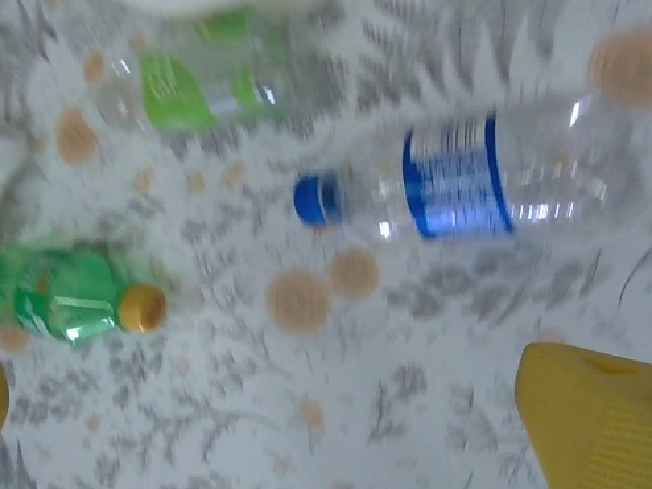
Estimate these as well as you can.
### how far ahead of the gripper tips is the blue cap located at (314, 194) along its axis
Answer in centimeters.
approx. 17.8 cm

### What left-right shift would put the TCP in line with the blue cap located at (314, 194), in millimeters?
right by 32 mm

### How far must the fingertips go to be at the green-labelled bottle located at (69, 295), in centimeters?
approx. 26.9 cm

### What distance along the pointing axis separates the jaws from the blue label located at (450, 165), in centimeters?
approx. 13.5 cm

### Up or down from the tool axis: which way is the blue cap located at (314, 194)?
down

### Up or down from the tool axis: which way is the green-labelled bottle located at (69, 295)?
down

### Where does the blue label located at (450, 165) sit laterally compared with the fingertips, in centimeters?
right by 8.5 cm

